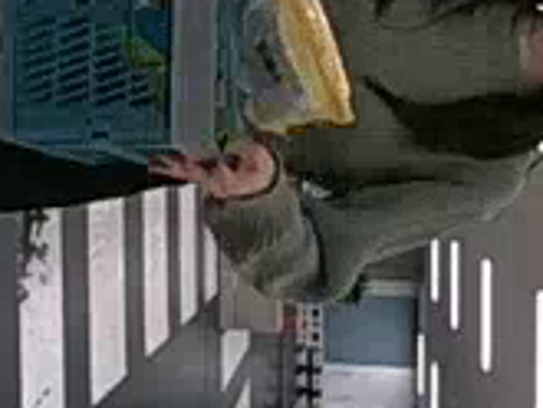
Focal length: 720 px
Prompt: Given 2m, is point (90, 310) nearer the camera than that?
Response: No.

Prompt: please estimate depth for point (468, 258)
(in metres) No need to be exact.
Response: 9.88m.

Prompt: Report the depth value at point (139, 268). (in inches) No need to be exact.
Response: 160in.

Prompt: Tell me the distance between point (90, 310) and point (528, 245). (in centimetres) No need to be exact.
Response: 481cm.

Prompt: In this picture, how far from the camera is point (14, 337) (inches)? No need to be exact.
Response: 95in.

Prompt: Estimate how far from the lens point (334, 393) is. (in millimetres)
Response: 15162mm.

